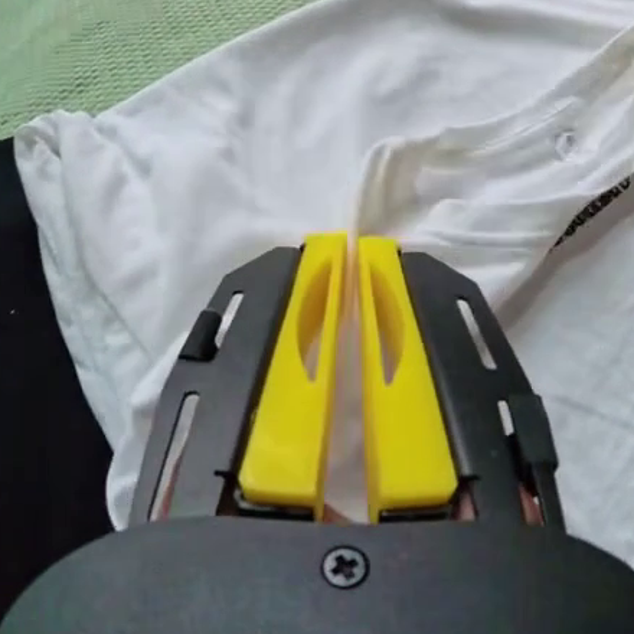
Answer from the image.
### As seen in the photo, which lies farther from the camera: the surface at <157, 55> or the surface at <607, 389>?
surface at <157, 55>

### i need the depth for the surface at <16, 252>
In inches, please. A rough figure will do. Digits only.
8

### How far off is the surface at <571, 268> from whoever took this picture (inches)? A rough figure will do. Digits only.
9

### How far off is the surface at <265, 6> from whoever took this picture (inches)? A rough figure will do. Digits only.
11

